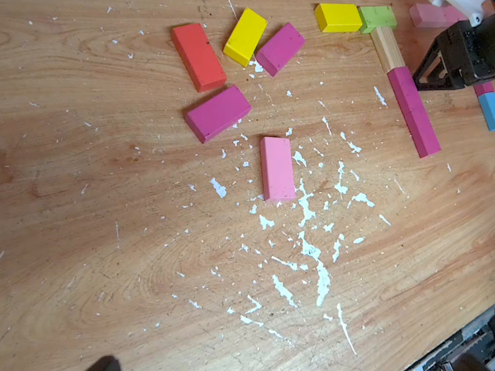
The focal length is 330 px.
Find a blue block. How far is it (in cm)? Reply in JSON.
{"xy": [490, 104], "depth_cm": 52.6}
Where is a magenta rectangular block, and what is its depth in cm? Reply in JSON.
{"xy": [227, 106], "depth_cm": 32.3}
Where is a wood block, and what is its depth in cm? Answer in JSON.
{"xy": [191, 41], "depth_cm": 32.4}
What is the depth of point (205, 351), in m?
0.275
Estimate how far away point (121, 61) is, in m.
0.303
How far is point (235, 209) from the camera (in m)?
0.316
